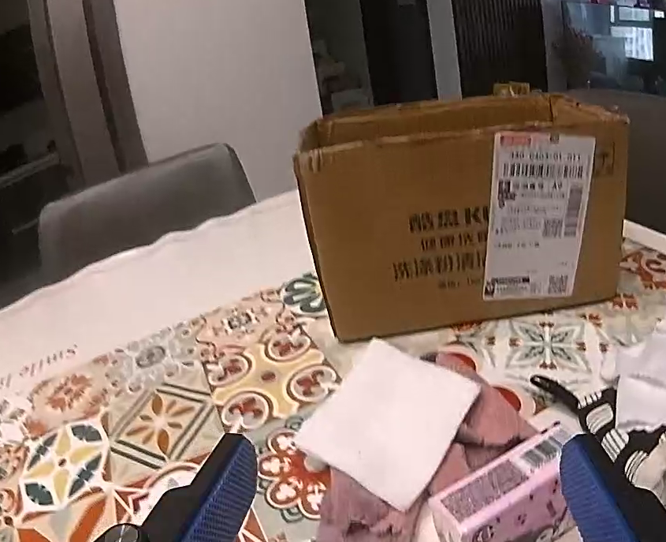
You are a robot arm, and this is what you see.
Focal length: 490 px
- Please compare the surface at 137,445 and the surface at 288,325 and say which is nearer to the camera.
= surface at 137,445
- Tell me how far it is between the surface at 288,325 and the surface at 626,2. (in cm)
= 369.5
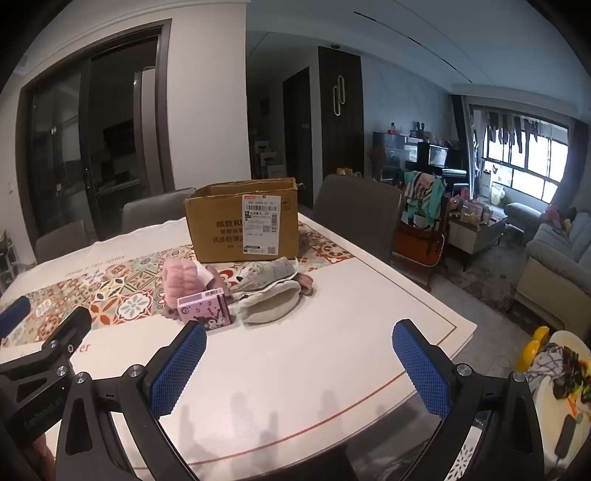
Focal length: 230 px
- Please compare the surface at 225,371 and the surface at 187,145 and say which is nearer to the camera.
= surface at 225,371
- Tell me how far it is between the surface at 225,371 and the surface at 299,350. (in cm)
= 9.8
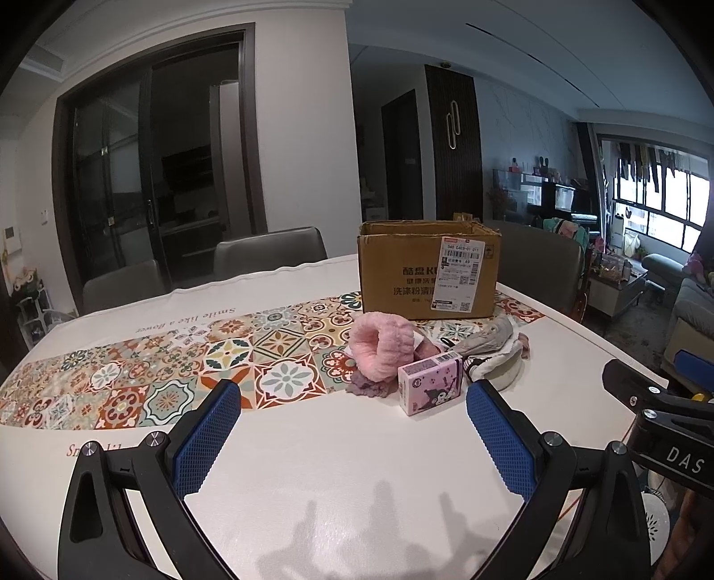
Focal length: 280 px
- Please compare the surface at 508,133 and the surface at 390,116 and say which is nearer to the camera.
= surface at 508,133
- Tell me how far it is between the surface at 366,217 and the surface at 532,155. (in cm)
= 258.1
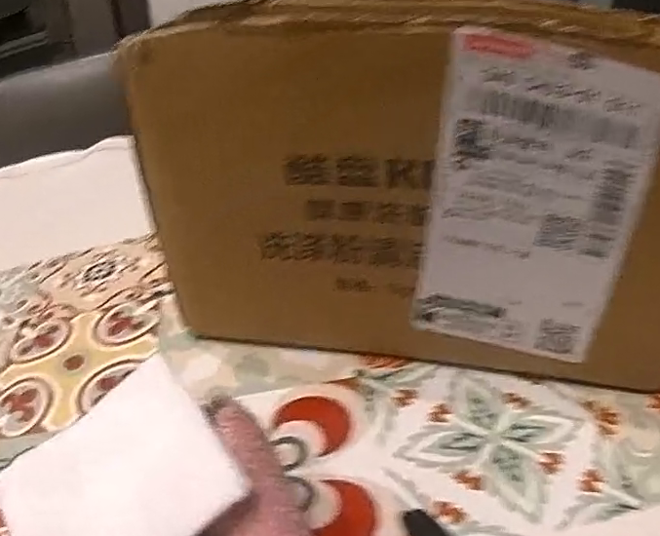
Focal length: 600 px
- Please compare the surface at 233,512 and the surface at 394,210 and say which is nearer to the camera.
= surface at 233,512
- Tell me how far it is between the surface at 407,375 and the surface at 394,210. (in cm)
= 7.7
